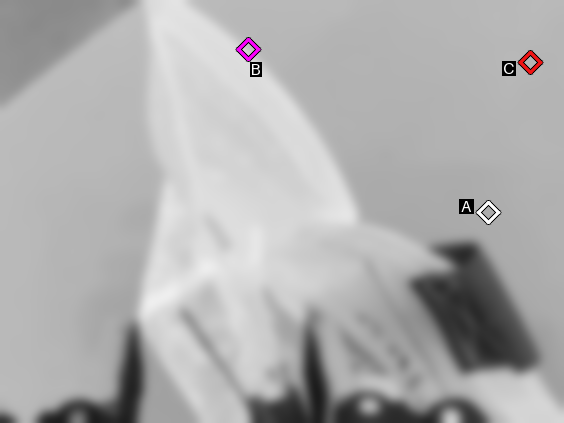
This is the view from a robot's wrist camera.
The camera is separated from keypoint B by 376 mm.
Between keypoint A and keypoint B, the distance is 213 mm.
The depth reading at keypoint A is 380 mm.
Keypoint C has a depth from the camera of 387 mm.
